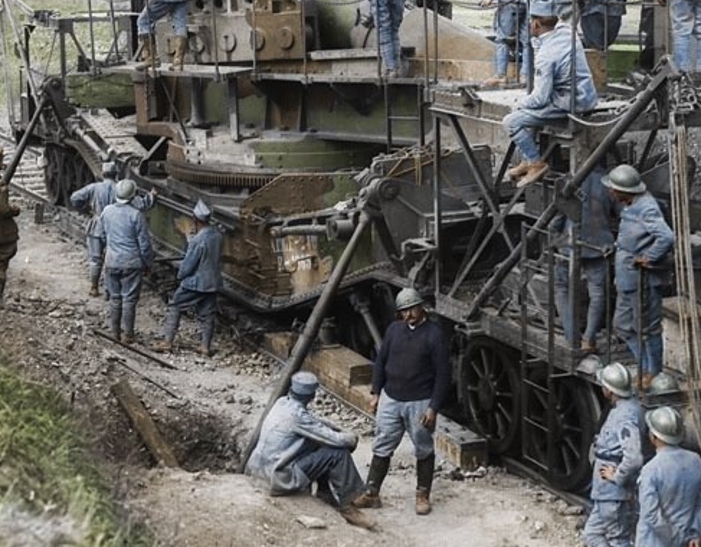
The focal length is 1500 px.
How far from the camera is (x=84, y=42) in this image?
2952cm

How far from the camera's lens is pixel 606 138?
8107mm

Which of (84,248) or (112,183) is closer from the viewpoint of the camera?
(112,183)

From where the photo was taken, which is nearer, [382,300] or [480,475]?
[480,475]

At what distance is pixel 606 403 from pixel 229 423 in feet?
8.84

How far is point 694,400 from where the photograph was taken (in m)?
7.60

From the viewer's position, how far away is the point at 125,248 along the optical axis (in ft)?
37.6

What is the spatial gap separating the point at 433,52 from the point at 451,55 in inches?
26.1

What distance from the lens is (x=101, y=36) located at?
2785 cm

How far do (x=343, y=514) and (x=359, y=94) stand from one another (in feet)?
14.7

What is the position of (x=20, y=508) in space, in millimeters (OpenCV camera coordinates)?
(-1301, 930, 5891)

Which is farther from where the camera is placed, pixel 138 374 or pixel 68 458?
pixel 138 374

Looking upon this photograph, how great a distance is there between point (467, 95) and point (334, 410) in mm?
2481

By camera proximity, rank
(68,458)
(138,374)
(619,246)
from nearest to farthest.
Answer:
(68,458)
(619,246)
(138,374)

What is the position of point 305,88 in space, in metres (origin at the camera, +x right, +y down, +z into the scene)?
(-0.37, -1.53, 12.38)

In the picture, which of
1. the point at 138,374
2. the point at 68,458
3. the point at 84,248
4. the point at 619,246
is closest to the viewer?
the point at 68,458

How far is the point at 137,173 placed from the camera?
13576 millimetres

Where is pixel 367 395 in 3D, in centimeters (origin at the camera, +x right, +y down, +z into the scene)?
(11, 83, 1035)

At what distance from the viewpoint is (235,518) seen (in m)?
7.73

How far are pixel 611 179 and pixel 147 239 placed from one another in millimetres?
4675

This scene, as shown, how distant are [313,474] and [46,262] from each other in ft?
21.2

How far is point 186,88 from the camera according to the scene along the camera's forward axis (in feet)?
44.4

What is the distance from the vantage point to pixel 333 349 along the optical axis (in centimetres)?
1115
